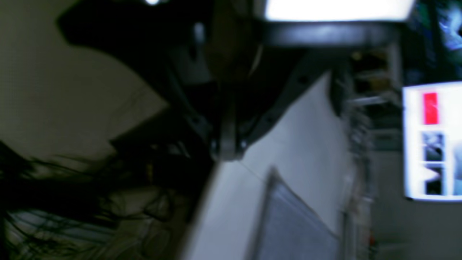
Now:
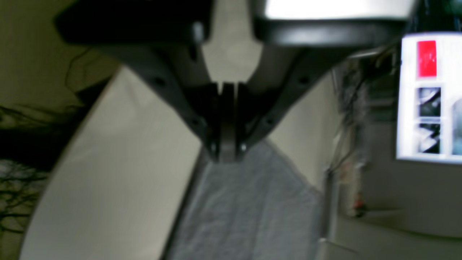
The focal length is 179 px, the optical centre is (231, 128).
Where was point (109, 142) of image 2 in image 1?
[224, 224]
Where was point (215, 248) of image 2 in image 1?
out of view
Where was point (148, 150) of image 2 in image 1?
[241, 226]
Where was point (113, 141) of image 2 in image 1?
[226, 223]
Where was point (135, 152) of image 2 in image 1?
[236, 230]
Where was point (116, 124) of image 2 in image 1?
[226, 209]
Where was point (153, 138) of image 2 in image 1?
[242, 215]
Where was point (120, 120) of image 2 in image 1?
[228, 205]
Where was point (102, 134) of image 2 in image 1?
[221, 219]
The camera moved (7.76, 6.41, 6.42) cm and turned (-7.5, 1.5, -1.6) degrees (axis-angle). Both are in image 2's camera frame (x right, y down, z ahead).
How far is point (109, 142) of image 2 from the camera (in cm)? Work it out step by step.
Same point in image 1: (224, 224)
Lens distortion: too large to triangulate
Depth ≈ 14.6 cm
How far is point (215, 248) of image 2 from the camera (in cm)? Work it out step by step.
Same point in image 1: out of view, so can't triangulate
Depth ≈ 22.3 cm
